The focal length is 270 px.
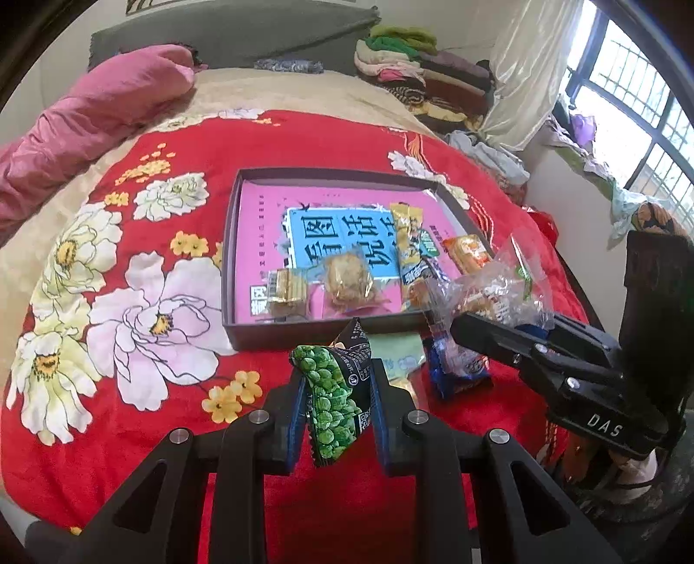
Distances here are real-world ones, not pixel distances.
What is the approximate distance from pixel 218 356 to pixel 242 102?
752mm

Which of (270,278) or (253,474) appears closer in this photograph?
(253,474)

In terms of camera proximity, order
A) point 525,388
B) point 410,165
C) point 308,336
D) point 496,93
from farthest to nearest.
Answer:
point 496,93
point 410,165
point 525,388
point 308,336

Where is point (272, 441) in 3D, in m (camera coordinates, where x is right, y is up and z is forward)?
(-0.020, -0.043, 0.069)

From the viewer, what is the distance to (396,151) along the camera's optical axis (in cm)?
49.5

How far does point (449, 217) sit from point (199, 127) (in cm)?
50.1

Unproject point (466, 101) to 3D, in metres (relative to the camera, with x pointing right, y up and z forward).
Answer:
(0.828, 1.299, 1.285)

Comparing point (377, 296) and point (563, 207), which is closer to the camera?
point (377, 296)

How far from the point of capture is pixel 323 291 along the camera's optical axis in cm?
23.6

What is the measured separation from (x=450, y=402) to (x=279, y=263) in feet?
0.674

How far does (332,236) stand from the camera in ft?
0.946

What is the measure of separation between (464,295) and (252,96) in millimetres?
872

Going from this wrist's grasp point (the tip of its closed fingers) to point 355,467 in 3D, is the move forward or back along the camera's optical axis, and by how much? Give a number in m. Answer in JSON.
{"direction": "forward", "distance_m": 0.032}

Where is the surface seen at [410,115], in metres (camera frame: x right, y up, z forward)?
(0.251, 0.662, 0.792)

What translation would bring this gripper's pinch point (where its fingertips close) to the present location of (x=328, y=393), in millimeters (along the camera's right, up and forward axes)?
(-5, -2, -33)

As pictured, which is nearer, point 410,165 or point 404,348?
point 404,348

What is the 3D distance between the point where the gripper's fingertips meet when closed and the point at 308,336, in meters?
0.074

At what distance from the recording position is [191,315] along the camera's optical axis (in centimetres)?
19.8

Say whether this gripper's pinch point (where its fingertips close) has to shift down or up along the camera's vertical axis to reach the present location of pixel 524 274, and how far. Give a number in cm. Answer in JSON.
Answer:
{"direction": "up", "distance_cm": 4.7}

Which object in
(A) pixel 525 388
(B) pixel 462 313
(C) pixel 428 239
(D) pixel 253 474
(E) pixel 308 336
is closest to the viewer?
(D) pixel 253 474

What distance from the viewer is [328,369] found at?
10.0 centimetres

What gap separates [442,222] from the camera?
13.70 inches

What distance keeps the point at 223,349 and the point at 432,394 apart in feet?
0.575

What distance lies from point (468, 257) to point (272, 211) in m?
0.233

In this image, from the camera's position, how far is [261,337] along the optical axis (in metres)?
0.189

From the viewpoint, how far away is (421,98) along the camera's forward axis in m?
1.231

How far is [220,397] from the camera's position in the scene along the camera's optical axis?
16.2 centimetres
